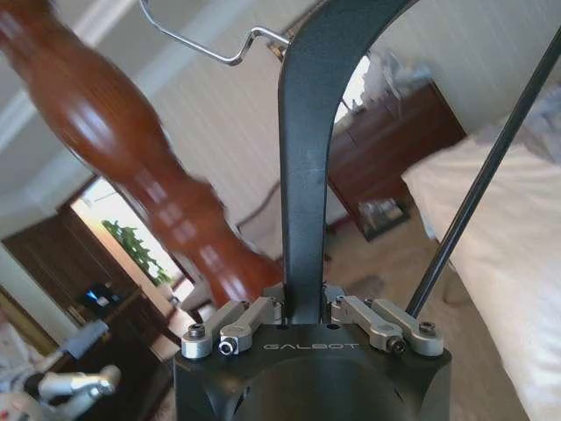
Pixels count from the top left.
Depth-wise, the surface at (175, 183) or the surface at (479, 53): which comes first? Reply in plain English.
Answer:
Of the two, the surface at (175, 183) and the surface at (479, 53), the one nearest the camera is the surface at (175, 183).
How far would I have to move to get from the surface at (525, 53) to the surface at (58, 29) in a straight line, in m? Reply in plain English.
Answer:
Between the surface at (525, 53) and the surface at (58, 29), the distance is 3.67 m.
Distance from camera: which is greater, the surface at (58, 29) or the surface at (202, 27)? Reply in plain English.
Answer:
Comparing how far the surface at (58, 29) and the surface at (202, 27) are from the camera, the farther is the surface at (202, 27).
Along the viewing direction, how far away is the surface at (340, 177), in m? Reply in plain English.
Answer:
The surface at (340, 177) appears at a camera distance of 3.05 m.
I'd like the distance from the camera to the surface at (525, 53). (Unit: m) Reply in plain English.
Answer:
The distance from the camera to the surface at (525, 53) comes out to 2.92 m.
